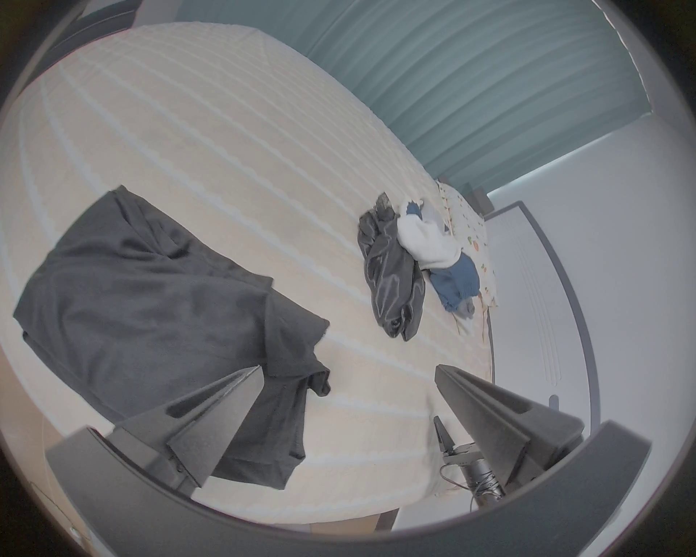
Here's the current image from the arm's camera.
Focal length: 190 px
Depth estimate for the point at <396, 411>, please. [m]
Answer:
0.265 m
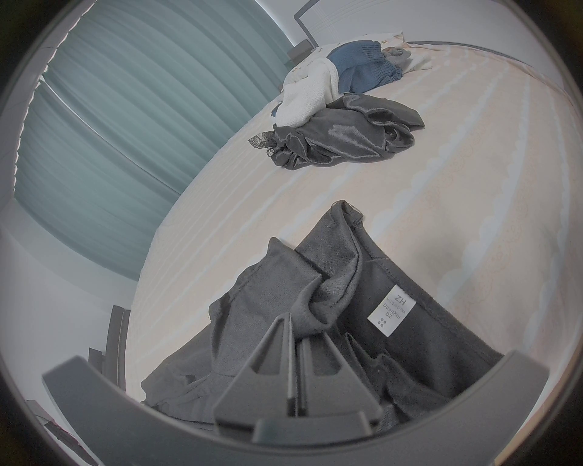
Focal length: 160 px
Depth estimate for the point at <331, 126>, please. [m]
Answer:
0.180 m
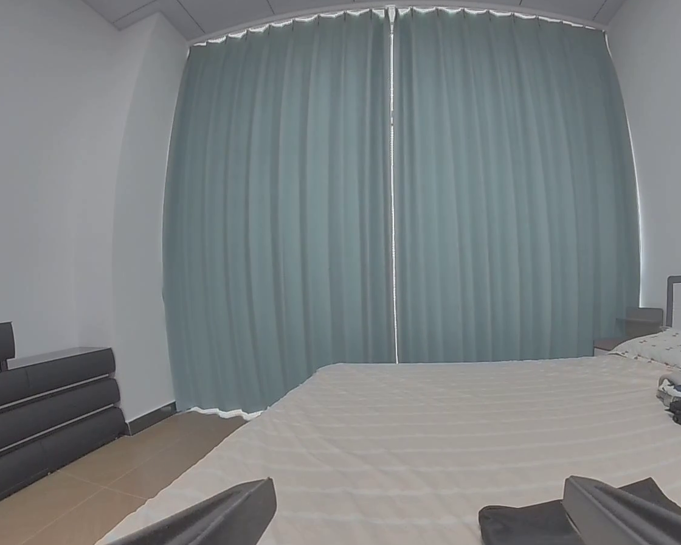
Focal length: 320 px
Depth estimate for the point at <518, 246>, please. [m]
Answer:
1.734 m
